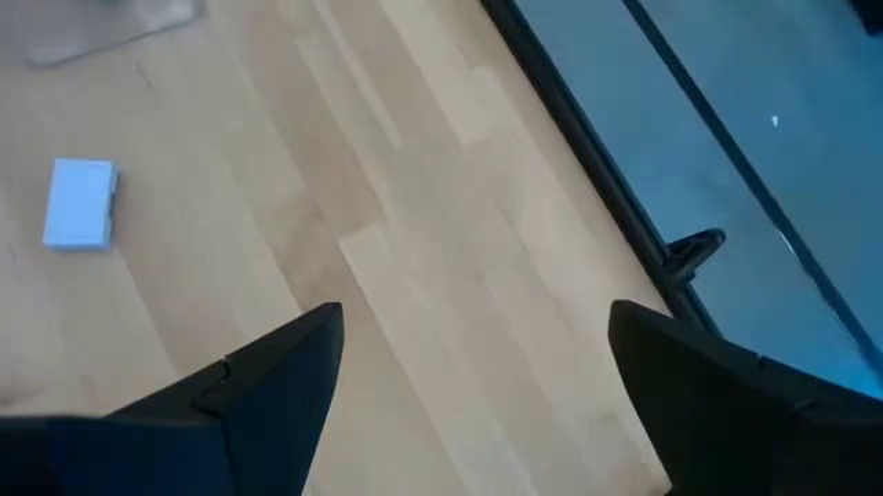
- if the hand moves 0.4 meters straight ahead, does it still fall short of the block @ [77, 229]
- no
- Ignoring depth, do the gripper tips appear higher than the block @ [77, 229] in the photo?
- No.
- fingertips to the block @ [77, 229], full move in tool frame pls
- It's 260 millimeters to the left, 41 millimeters down and 194 millimeters forward.
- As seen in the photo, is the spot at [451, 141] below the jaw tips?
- No.
